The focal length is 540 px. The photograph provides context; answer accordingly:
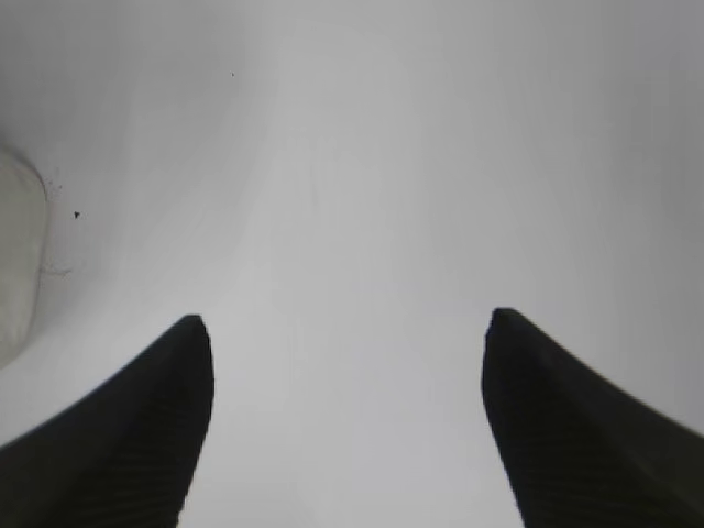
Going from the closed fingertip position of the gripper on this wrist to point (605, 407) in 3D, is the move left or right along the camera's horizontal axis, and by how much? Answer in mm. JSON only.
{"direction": "right", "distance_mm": 38}

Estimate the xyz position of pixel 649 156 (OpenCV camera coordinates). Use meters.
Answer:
(0.169, -0.050, 0.311)

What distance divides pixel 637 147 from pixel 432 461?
21.5 centimetres

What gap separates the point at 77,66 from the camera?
31.0cm

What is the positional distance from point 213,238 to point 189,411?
0.215 meters

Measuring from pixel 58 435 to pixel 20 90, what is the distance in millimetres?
302

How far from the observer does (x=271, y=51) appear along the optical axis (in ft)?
1.016

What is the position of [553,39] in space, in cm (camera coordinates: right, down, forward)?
(11.3, -11.7, 30.9)

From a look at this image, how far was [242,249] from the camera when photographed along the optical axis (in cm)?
31.2

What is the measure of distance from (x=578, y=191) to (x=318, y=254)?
15.3 centimetres

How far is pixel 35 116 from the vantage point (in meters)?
0.311

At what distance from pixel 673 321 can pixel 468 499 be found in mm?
157

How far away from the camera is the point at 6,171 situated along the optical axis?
0.311 metres

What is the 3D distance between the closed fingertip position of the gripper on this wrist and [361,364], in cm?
19.7

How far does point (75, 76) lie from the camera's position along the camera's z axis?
1.018 ft

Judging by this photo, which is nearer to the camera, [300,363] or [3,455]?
[3,455]

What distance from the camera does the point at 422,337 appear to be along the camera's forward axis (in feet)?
1.026

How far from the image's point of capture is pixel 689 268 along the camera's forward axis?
0.312 meters

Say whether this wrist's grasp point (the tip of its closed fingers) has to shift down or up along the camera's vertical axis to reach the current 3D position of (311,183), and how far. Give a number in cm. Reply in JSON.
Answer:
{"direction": "up", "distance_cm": 6.1}

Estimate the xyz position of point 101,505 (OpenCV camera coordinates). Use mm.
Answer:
(-33, 34, 71)

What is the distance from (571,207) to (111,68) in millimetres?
275

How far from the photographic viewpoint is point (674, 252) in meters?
0.312

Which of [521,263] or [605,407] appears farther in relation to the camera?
[521,263]

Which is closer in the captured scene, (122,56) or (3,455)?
(3,455)

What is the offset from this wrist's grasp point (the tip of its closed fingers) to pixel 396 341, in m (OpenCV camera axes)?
(0.026, 0.031, 0.192)
